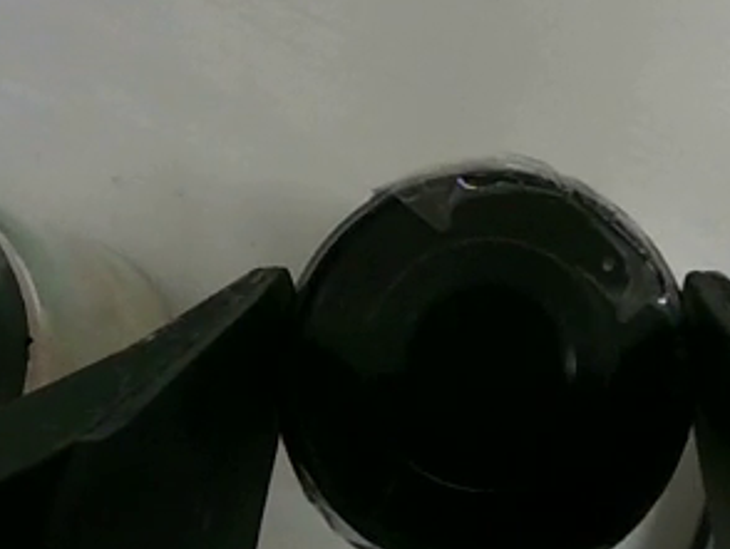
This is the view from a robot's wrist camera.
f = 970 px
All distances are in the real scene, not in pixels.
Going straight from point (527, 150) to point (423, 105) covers 0.029 metres.
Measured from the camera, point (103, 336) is 0.245 metres away.
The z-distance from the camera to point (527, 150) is 0.243 metres.
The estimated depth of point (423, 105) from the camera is 0.246 metres.
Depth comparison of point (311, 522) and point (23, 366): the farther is point (311, 522).
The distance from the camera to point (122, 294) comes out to 0.245 metres.
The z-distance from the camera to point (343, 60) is 0.249 metres.
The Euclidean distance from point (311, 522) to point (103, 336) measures 0.066 metres.
